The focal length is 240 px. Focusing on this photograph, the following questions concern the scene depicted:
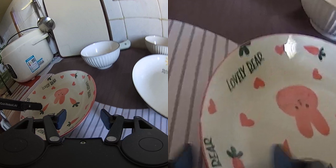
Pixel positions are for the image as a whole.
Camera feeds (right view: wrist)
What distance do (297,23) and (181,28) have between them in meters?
0.148

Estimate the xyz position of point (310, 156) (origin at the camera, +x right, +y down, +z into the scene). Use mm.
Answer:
(47, 57, 178)

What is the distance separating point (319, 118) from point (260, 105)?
0.056 m

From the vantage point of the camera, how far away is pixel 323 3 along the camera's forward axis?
0.243 metres

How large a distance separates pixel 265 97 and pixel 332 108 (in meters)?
0.068

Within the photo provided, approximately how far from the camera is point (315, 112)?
0.206 meters

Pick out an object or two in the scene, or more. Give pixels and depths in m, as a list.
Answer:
- bunny plate (307,116): 0.201 m

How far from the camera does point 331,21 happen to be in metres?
0.253

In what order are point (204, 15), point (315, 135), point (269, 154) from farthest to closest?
1. point (204, 15)
2. point (315, 135)
3. point (269, 154)

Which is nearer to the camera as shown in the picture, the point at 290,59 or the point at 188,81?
the point at 188,81

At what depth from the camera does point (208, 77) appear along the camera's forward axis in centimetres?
20.9

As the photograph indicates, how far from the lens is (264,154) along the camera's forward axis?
0.171 meters

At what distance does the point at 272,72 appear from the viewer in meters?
0.214

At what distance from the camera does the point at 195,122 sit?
179mm

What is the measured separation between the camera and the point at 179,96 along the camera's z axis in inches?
7.46

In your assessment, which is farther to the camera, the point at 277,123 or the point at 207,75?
the point at 207,75

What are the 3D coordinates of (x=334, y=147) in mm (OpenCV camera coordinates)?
(72, 54, 189)

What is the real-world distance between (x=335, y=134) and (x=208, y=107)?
0.116m
